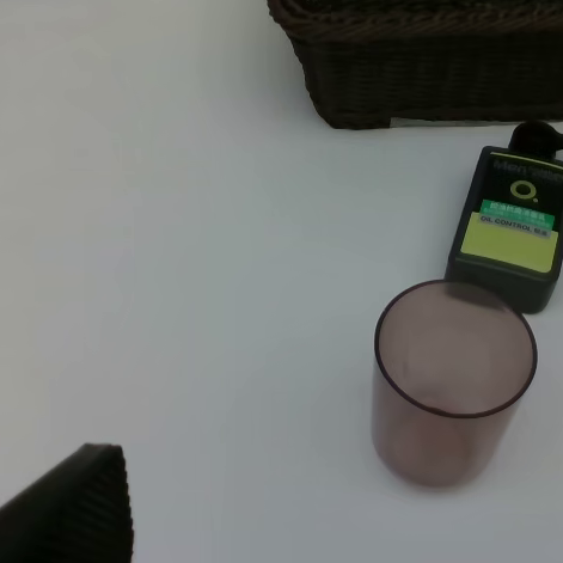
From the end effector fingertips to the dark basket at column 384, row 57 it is 39.4 cm.
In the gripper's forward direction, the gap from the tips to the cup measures 21.7 cm.
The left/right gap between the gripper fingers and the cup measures 5.2 cm to the right.
